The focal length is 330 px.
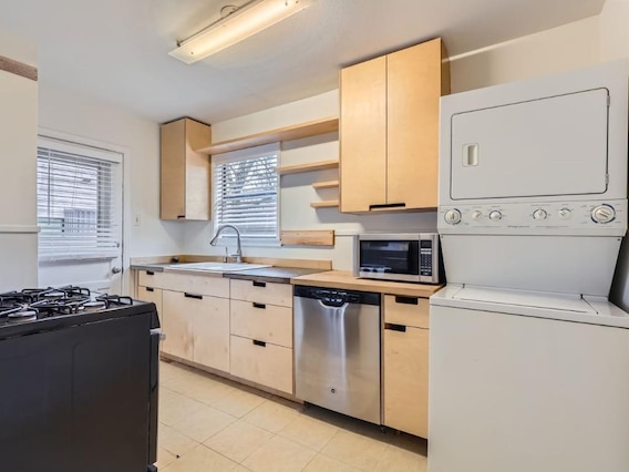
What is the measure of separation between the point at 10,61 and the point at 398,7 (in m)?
2.25

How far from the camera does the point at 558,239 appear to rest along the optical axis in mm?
1368

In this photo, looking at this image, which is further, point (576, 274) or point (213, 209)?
point (213, 209)

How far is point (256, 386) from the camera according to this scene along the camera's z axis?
8.17ft

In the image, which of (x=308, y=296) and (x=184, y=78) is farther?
(x=184, y=78)

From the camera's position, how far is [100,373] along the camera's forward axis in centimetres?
106

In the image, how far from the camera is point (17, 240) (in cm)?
198

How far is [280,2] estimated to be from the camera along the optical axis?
163cm

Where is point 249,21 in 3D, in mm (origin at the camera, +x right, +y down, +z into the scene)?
(-346, -1140, 1771)

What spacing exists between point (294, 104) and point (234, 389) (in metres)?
2.41

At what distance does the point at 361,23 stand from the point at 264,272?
1.76m

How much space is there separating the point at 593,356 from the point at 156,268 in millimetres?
2991

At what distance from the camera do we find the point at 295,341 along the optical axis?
221 centimetres

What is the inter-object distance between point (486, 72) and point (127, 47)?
2.32 meters

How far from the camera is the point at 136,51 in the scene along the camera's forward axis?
7.12 ft

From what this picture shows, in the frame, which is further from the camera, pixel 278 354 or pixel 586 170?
pixel 278 354

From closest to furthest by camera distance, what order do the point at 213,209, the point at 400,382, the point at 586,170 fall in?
the point at 586,170, the point at 400,382, the point at 213,209

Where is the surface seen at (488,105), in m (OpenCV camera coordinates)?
(0.78, -0.58, 1.51)

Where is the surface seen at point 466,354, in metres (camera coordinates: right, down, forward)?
(0.59, 0.46, 1.30)

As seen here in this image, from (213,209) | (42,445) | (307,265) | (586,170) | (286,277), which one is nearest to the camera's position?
(42,445)

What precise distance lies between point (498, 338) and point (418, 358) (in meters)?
0.61

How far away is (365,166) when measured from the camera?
226 cm

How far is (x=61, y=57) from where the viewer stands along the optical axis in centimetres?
224
